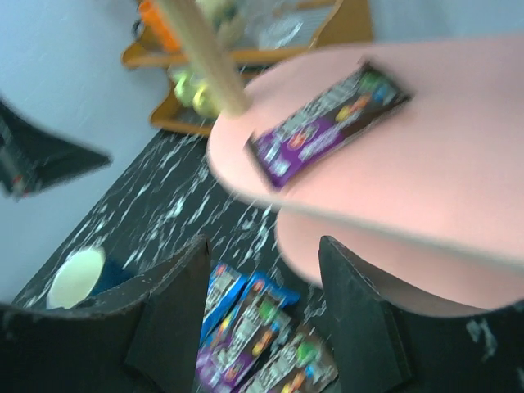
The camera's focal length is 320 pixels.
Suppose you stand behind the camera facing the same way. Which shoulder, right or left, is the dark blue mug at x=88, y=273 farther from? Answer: Right.
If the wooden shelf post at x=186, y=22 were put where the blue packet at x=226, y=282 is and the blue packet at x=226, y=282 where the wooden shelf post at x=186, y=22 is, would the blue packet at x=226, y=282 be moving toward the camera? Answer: Yes.
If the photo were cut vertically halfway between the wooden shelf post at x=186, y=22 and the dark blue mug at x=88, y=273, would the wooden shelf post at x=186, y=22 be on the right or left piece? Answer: Right.
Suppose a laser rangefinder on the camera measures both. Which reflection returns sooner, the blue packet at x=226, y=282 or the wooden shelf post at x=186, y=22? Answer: The wooden shelf post.
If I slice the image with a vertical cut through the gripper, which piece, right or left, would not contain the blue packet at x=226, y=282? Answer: Right.
